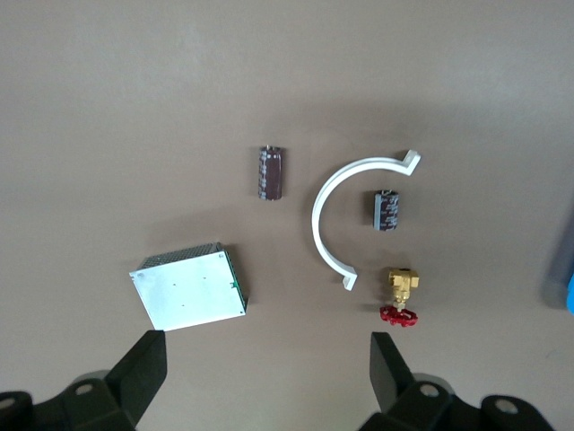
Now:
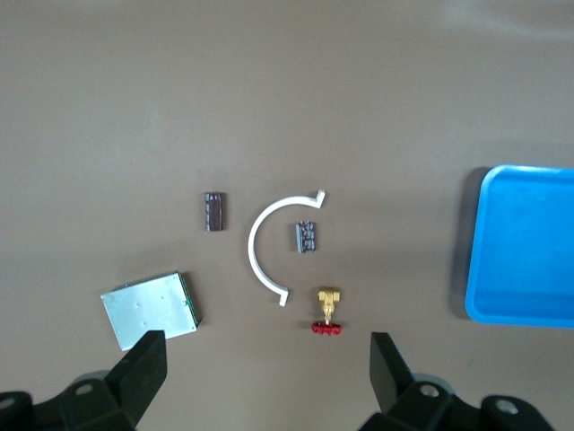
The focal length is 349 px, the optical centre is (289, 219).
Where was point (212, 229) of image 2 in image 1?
[268, 197]
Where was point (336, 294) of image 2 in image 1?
[415, 280]
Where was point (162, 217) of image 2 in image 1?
[202, 177]
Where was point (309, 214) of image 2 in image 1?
[393, 180]
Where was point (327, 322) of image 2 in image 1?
[400, 311]
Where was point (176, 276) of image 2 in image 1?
[222, 253]
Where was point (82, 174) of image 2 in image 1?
[95, 115]
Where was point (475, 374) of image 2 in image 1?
[553, 366]
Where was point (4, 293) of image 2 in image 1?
[11, 260]
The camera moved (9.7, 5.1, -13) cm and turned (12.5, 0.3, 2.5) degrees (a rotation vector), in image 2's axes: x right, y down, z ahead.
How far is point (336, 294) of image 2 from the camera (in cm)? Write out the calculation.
Same point in image 1: (415, 280)
Lens distortion: small
Corrected for the turn = (415, 280) rotated by (-12.5, -0.3, -2.5) degrees = (425, 357)
Shift in x = 425 − 336 = 89 px
Pixels from centre = 425 − 289 = 136 px
Depth = (focal length × move right − pixels from centre × move ahead) ÷ shift = (349 × 9.7 − 136 × (-13)) ÷ 89 = (3385.3 − (-1768)) ÷ 89 = 5153.3 ÷ 89 = 57.9 cm
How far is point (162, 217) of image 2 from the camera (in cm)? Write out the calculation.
Same point in image 1: (202, 177)
Lens distortion: small
Corrected for the turn = (202, 177) rotated by (-12.5, -0.3, -2.5) degrees = (200, 257)
Shift in y = 257 − 217 = 40 px
Pixels from centre = 257 − 219 = 38 px
Depth = (focal length × move down − pixels from centre × move ahead) ÷ shift = (349 × 5.1 − 38 × (-13)) ÷ 40 = (1779.9 − (-494)) ÷ 40 = 2273.9 ÷ 40 = 56.8 cm
